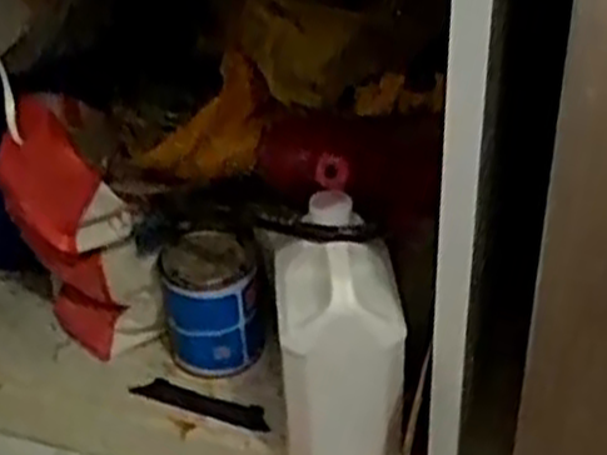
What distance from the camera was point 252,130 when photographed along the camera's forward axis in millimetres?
982

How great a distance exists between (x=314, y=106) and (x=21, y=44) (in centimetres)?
32.3

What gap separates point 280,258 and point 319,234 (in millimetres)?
64

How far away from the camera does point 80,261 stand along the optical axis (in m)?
0.994

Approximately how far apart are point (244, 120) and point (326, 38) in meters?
0.128

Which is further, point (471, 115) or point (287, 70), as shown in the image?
point (287, 70)

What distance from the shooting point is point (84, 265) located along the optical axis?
996 millimetres

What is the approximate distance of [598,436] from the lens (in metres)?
0.680

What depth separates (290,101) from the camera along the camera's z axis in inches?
37.03

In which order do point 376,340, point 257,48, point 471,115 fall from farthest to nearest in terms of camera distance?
point 257,48 → point 376,340 → point 471,115

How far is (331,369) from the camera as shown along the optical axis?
759 mm

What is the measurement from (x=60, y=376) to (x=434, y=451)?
403 millimetres

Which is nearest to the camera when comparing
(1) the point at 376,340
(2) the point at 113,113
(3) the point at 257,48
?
(1) the point at 376,340

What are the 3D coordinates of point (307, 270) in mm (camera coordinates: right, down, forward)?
(3, 36, 787)

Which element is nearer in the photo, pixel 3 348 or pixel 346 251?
pixel 346 251

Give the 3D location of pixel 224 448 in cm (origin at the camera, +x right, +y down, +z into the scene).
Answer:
(-7.7, 21.6, 92.2)

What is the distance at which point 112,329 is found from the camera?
101.6 centimetres

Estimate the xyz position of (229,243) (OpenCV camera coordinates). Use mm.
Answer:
(-73, 15, 937)

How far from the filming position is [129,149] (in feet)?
3.486

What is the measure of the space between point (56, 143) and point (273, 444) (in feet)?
1.186

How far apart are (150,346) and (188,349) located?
0.150ft

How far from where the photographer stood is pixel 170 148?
103.9 cm
